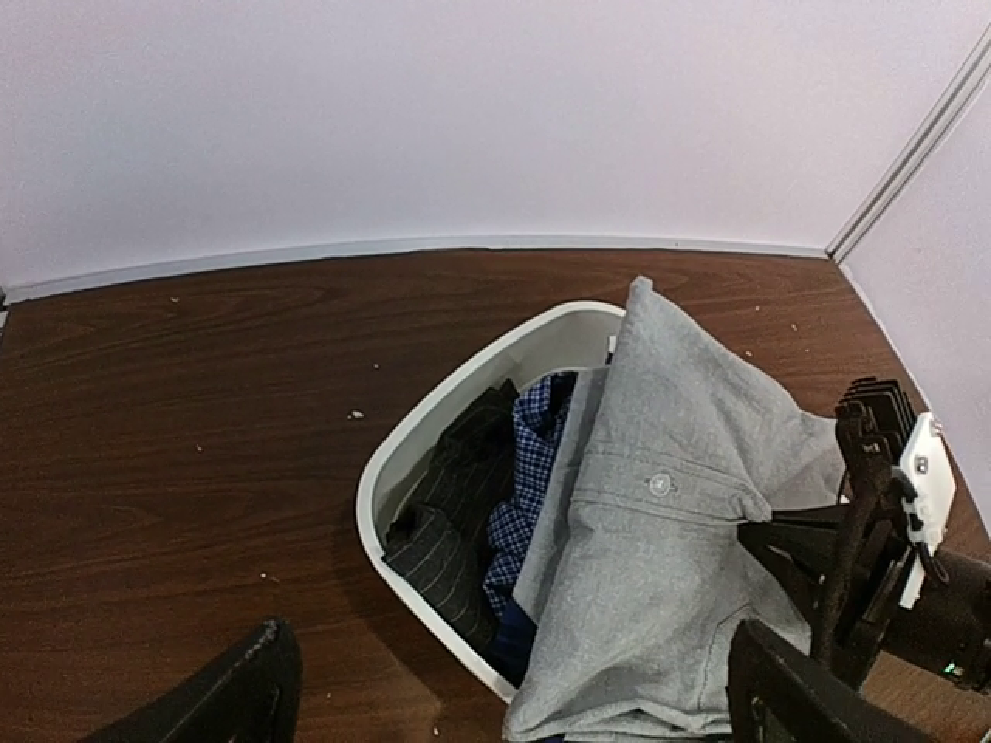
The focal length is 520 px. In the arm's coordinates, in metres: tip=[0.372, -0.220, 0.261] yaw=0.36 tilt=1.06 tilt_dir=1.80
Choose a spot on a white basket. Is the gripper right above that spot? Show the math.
White basket: at (565, 336)
Where the gripper would land: (424, 689)
Gap right in the picture: about 0.087 m
Gap up in the picture: about 0.259 m
Picture right, in the arm's axes = (cos(yaw), sin(yaw)) = (cos(0.36), sin(0.36)) = (0.936, 0.352)
Picture up, in the arm's axes = (-sin(yaw), cos(yaw)) = (-0.352, 0.936)
Move = gap right * picture right + gap up * picture up = 0.087 * (0.936, 0.352) + 0.259 * (-0.352, 0.936) = (-0.010, 0.273) m
Target = tip + move = (0.372, -0.220) + (-0.010, 0.273) = (0.362, 0.053) m
Distance to move = sqrt((-0.010)^2 + 0.273^2) = 0.273 m
Lined up (within 0.02 m)? 0.273 >= 0.02, so no
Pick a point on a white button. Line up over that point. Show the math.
White button: at (661, 480)
Where the gripper would land: (424, 689)
Gap right in the picture: about 0.097 m
Gap up in the picture: about 0.093 m
Picture right, in the arm's axes = (cos(yaw), sin(yaw)) = (cos(0.36), sin(0.36)) = (0.936, 0.352)
Picture up, in the arm's axes = (-sin(yaw), cos(yaw)) = (-0.352, 0.936)
Move = gap right * picture right + gap up * picture up = 0.097 * (0.936, 0.352) + 0.093 * (-0.352, 0.936) = (0.058, 0.121) m
Target = tip + move = (0.372, -0.220) + (0.058, 0.121) = (0.430, -0.099) m
Distance to move = sqrt(0.058^2 + 0.121^2) = 0.134 m
Lined up to begin with (within 0.02 m)? 0.134 >= 0.02, so no
